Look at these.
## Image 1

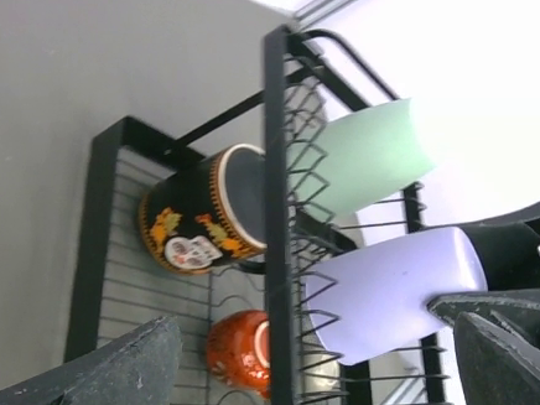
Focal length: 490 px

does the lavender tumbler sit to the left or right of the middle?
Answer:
right
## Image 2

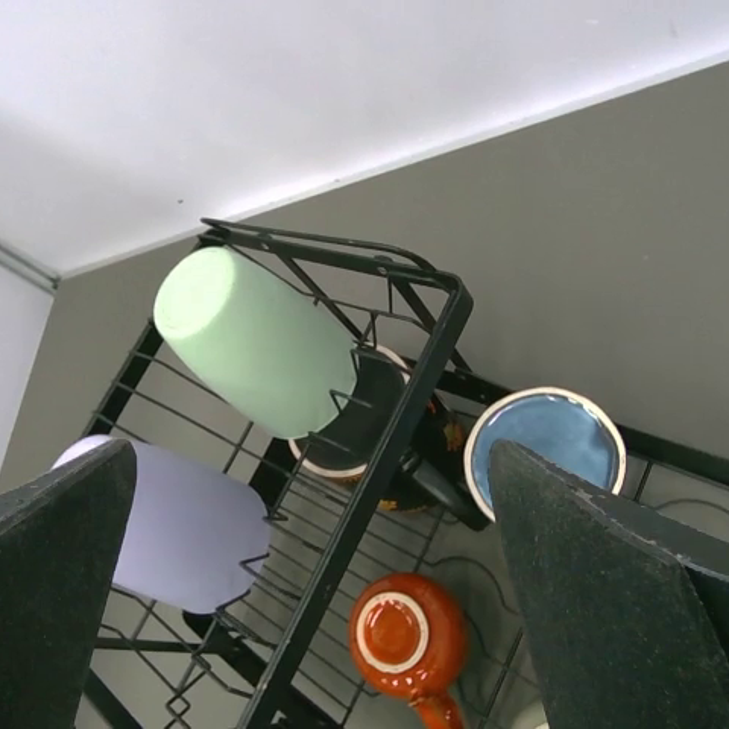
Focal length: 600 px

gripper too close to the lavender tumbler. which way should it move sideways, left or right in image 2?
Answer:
right
